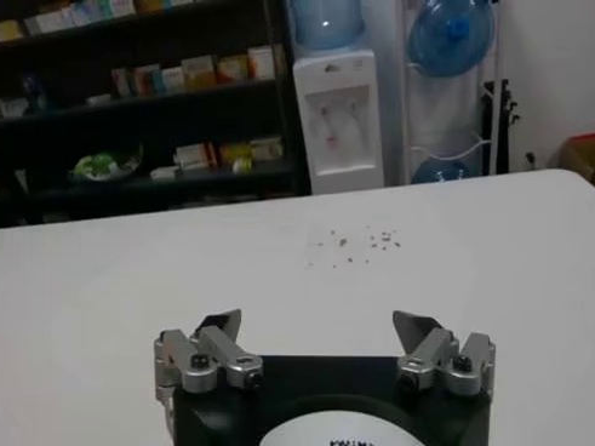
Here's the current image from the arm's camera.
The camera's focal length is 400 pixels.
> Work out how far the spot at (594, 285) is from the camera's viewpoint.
It's roughly 37.3 cm from the lens.
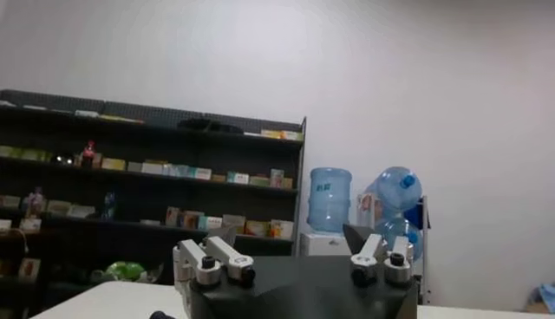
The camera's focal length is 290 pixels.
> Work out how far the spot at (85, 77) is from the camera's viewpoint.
It's roughly 212.3 cm from the lens.
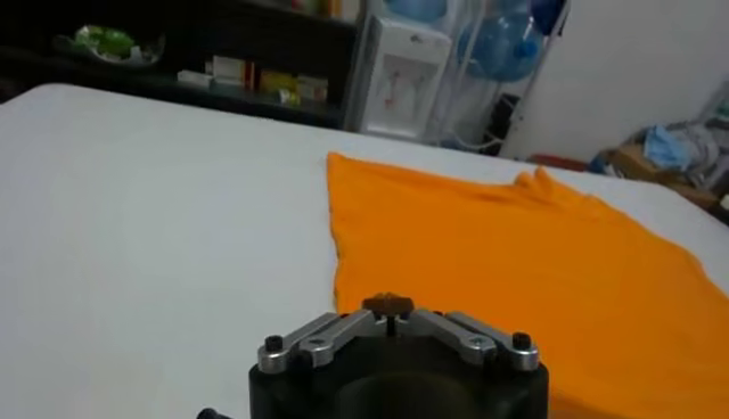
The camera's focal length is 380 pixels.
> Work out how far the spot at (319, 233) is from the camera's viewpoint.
It's roughly 41.2 cm from the lens.
